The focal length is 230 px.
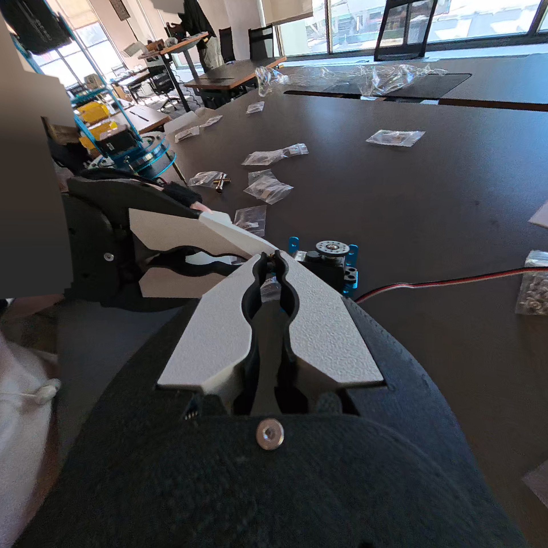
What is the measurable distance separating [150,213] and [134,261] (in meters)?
0.045

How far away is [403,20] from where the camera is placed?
6.105 feet

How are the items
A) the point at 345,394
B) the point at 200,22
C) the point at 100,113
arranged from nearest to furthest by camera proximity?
1. the point at 345,394
2. the point at 100,113
3. the point at 200,22

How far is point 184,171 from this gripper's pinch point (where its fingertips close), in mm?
366

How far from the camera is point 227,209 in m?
0.311

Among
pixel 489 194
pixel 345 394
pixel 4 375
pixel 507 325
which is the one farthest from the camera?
pixel 489 194

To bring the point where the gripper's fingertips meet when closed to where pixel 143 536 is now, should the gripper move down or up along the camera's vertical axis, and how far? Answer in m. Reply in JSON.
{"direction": "down", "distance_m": 0.056}

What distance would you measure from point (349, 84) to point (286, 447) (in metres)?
0.645

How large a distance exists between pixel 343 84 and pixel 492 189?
0.443 metres

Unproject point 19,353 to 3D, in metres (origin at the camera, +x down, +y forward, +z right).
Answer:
(0.069, 0.199, -0.221)

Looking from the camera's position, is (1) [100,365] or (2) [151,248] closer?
(2) [151,248]

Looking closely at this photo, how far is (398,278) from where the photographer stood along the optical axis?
0.185m

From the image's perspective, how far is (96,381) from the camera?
19.7 cm

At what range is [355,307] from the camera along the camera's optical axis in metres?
0.091

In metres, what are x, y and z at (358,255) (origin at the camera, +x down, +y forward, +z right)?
(-0.016, 0.209, 0.077)

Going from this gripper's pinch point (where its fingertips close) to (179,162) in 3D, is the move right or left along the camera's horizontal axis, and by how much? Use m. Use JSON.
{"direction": "left", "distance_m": 0.189}

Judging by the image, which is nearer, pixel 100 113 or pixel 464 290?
pixel 464 290

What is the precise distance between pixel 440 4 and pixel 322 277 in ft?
13.015

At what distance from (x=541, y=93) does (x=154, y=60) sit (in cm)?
482.7

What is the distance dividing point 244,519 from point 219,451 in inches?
0.46

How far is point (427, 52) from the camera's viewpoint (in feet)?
8.659

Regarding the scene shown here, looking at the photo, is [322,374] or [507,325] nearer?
[322,374]

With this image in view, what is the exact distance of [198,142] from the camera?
0.508 m

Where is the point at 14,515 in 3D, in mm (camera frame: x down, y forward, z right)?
(145, 138, -156)

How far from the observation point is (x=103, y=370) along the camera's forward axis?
0.201m

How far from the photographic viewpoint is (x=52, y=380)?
0.199 m

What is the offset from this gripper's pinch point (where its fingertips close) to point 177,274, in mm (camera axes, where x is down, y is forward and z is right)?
(14, 3, -64)
